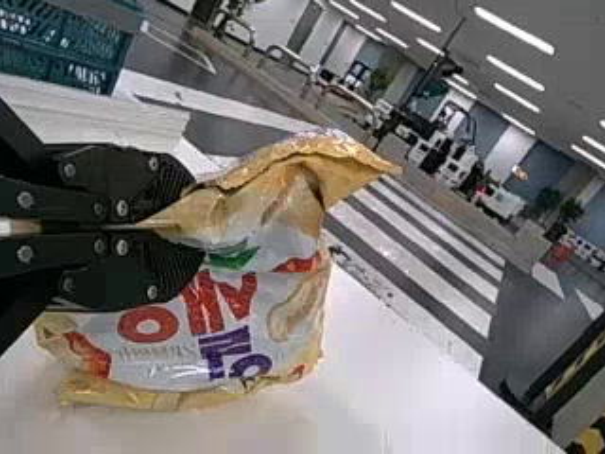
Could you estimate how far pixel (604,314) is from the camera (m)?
2.044 m.
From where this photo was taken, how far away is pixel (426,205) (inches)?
234.0 in.
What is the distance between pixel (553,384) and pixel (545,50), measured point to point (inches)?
188.1 in.
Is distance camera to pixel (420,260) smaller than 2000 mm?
Nope.
